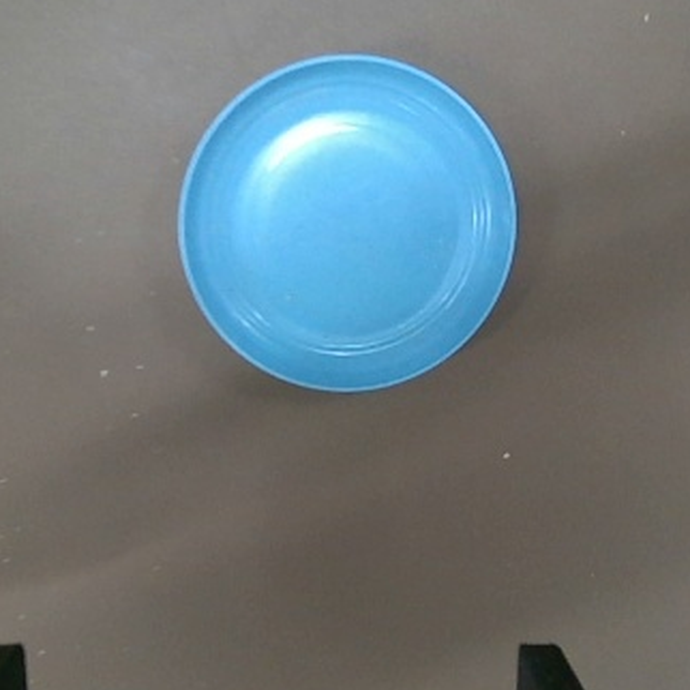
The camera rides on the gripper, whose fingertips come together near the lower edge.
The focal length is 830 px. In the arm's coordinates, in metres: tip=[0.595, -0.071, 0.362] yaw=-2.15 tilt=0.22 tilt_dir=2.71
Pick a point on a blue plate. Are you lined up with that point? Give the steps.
Blue plate: at (348, 208)
Where the gripper would land: (290, 269)
Offset right in the image: about 0.035 m
Offset up in the image: about 0.036 m
Image right, in the arm's axes = (cos(yaw), sin(yaw)) = (cos(-2.15), sin(-2.15)) = (-0.547, -0.837)
Image up, in the arm's axes = (-sin(yaw), cos(yaw)) = (0.837, -0.547)
Move = offset right * image right + offset up * image up = 0.035 * (-0.547, -0.837) + 0.036 * (0.837, -0.547) = (0.011, -0.049) m
New position = tip + move = (0.595, -0.071) + (0.011, -0.049) = (0.606, -0.120) m
Distance to move = sqrt(0.011^2 + (-0.049)^2) = 0.050 m
Lined up (within 0.02 m)? 0.050 >= 0.02, so no
